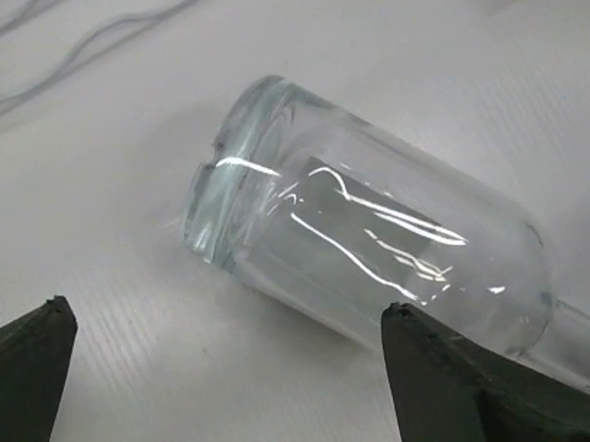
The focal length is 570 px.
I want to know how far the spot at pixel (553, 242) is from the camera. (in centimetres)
~33.7 cm

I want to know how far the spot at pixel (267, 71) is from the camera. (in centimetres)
~33.3 cm

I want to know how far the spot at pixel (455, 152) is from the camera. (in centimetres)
~34.0 cm

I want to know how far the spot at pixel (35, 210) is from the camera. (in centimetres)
~29.6 cm

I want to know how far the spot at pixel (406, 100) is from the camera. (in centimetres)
~34.3 cm

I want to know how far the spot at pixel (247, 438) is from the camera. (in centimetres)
~28.9 cm

